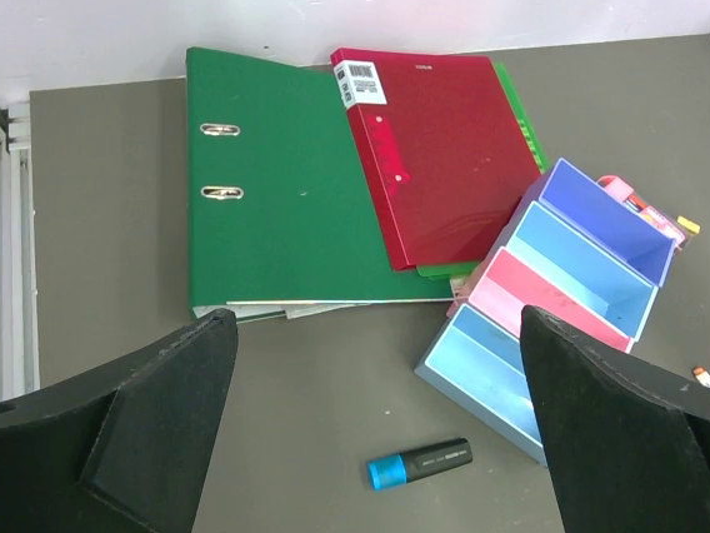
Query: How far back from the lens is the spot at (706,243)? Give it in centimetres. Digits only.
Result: 65.3
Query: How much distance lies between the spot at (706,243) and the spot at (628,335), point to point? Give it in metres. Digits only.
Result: 0.271
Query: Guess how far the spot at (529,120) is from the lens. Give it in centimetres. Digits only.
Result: 69.7
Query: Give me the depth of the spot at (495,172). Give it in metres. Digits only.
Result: 0.624
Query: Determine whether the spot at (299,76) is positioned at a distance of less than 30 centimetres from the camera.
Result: No.
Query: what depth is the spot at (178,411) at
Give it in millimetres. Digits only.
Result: 109
